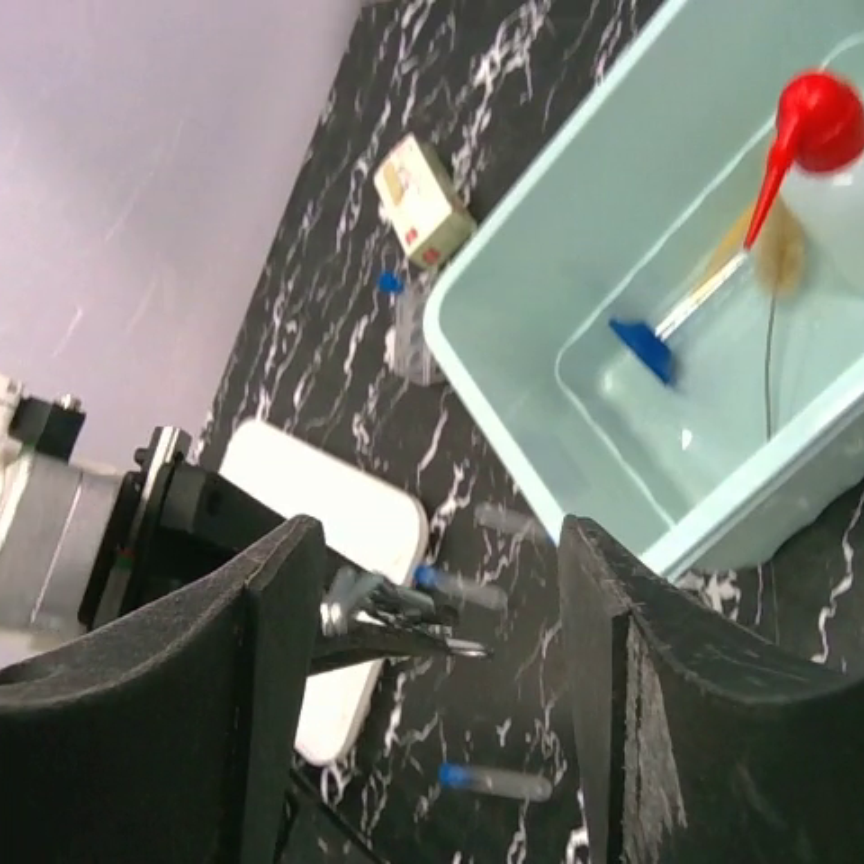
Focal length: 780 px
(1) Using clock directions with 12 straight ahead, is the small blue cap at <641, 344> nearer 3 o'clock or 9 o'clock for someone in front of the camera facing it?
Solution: 9 o'clock
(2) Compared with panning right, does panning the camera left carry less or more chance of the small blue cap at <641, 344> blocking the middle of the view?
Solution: Less
